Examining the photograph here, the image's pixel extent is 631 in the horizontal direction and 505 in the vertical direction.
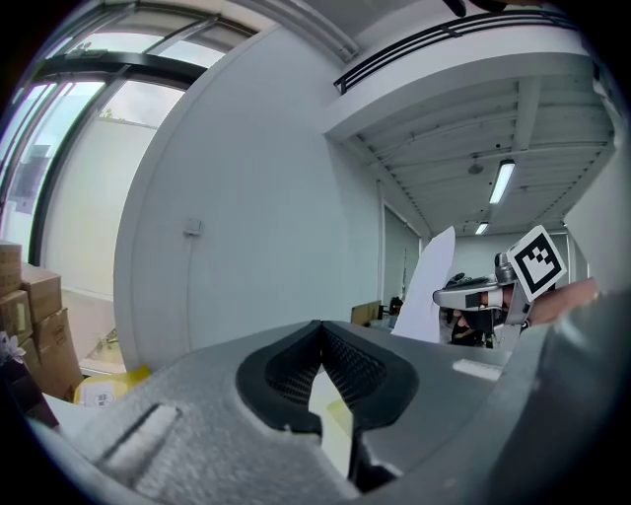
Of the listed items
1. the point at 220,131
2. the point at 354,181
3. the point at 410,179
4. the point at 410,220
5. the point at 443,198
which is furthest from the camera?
the point at 410,220

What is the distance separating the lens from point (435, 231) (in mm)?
4615

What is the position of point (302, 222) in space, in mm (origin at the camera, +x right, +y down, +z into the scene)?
(-114, -200, 1073)

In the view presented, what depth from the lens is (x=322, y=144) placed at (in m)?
1.266

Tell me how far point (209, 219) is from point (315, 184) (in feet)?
2.770

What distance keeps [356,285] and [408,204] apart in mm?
2424

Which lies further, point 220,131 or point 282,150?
point 282,150

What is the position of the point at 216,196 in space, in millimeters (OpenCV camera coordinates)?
(-546, -286, 688)

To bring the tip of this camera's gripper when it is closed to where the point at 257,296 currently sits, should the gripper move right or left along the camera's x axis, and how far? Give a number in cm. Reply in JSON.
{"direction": "left", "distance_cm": 36.4}

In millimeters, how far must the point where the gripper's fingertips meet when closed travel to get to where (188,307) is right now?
825

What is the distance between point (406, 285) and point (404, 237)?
1.231m

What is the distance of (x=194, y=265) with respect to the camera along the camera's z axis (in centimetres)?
61.1

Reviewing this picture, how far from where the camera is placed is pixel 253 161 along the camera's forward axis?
2.715 ft

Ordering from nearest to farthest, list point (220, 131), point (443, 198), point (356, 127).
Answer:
1. point (220, 131)
2. point (356, 127)
3. point (443, 198)

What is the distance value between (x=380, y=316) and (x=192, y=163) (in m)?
2.171

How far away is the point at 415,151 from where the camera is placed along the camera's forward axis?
5.096 ft

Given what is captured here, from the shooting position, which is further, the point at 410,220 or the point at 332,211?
the point at 410,220

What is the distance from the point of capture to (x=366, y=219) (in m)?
1.710

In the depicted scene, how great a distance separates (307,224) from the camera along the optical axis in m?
1.104

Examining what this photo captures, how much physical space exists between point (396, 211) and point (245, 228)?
9.651 feet

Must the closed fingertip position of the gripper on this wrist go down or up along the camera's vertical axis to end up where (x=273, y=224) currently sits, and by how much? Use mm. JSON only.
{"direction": "up", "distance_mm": 215}

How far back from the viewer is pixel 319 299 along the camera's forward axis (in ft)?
3.790

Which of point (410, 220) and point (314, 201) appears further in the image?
point (410, 220)

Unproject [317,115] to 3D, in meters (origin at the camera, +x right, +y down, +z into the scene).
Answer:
(0.002, -1.392, 1.239)

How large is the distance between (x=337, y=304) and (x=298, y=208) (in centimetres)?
89.2

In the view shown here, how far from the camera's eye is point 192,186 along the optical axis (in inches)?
23.67

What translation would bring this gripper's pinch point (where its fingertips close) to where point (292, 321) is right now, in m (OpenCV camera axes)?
(-0.185, 0.446, 0.863)
